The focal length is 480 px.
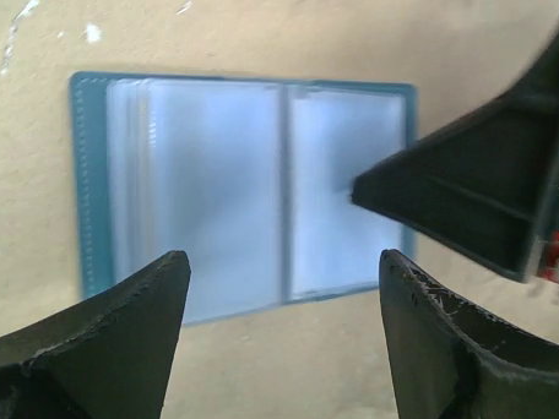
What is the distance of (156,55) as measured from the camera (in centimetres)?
19.0

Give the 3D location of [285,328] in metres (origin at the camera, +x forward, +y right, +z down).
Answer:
(0.234, 0.003, 0.057)

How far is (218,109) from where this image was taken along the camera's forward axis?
200 mm

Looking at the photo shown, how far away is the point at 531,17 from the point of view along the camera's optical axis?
0.26m

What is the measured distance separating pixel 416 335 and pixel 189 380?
14.5cm

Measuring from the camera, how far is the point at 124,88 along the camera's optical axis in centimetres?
18.6

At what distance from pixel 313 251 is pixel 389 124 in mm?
74

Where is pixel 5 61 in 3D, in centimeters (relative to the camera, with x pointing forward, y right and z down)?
(17.2, -9.8, -5.3)

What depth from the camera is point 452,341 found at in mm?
79

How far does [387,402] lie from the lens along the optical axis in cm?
26.5

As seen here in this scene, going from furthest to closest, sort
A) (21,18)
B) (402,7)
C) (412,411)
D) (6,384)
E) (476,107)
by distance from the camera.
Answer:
(476,107) → (402,7) → (21,18) → (412,411) → (6,384)

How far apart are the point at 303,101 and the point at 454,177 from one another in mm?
75

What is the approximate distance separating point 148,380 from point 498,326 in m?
0.08

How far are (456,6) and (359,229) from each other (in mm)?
129

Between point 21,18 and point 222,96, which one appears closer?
point 21,18

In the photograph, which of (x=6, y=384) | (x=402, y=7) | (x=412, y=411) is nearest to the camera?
(x=6, y=384)

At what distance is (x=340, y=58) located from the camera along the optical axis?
0.721 ft

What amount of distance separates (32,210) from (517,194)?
17.9 centimetres

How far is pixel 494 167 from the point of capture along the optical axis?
0.553 ft

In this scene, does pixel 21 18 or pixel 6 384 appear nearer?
pixel 6 384

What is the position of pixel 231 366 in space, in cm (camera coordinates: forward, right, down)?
(22.6, -2.2, 7.2)

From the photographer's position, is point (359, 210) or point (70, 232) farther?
point (359, 210)

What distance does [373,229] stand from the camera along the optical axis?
240 mm
